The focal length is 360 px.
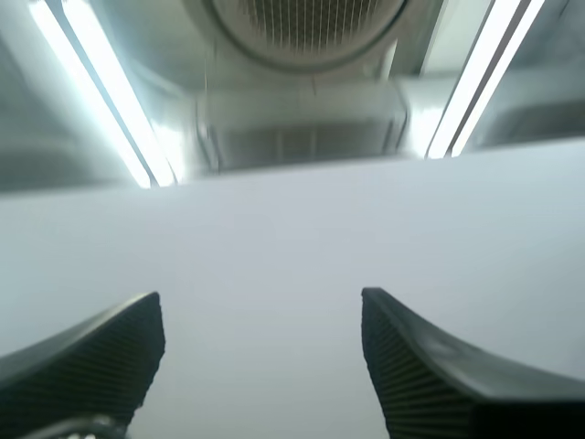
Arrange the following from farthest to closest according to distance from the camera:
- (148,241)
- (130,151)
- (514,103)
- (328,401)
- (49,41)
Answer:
(514,103) → (130,151) → (49,41) → (148,241) → (328,401)

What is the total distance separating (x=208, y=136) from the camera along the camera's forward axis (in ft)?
5.365

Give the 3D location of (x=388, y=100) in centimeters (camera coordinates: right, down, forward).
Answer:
(46.0, -60.5, 181.4)

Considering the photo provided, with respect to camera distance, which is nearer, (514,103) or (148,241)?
(148,241)

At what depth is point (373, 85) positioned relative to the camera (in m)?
1.841

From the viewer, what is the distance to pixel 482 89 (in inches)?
65.02

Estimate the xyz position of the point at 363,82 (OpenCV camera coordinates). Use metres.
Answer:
(0.335, -0.708, 1.851)

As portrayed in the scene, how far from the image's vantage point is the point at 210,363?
0.502 m

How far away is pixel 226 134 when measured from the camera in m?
1.661

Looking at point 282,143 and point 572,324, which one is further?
point 282,143

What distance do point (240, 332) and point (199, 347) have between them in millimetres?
62

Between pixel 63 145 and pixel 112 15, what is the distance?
678 mm

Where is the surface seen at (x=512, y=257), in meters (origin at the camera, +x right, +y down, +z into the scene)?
(0.347, 0.063, 0.573)

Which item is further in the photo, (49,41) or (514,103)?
(514,103)

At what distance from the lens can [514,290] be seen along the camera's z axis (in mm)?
546

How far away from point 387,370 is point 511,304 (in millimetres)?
542

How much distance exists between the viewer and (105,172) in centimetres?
192.0

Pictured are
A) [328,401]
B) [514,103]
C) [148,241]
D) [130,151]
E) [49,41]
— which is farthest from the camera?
[514,103]

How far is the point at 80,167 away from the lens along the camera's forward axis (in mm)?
1871

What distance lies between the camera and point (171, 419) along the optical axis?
470 mm

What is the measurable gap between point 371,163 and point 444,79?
5.448 ft

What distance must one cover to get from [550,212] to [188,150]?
56.03 inches

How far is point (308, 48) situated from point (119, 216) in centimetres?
88.4
